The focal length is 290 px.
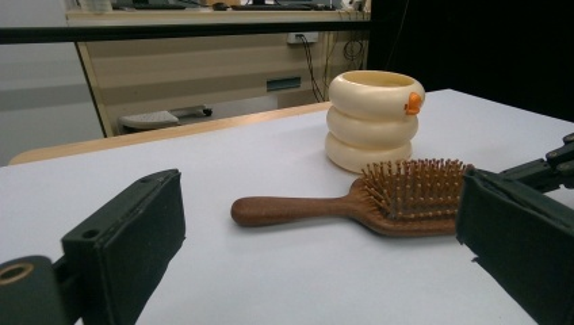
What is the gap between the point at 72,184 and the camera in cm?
30.2

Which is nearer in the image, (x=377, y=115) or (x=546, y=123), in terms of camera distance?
(x=377, y=115)

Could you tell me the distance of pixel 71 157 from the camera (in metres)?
0.353

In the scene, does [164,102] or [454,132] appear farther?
[164,102]

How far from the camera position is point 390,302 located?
7.41 inches

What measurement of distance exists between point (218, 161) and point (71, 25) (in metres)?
1.095

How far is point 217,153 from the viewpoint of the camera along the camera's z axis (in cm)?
37.0

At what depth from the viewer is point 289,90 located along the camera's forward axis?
64.65 inches

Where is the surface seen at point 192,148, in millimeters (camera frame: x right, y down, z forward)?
(-121, -17, 381)

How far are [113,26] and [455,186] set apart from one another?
1.033m

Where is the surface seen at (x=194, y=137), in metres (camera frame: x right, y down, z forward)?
(-0.130, -0.034, 0.413)

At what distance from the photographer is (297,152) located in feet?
1.230

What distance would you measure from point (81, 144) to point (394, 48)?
1.432 m

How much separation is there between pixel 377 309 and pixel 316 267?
4.9cm

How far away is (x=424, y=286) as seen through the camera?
0.199 metres

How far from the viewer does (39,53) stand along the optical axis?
1.040 metres

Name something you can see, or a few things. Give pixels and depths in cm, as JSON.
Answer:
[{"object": "holder", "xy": [372, 118], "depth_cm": 29.4}, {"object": "brush", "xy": [378, 203], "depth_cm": 25.0}]

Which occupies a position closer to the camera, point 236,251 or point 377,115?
point 236,251
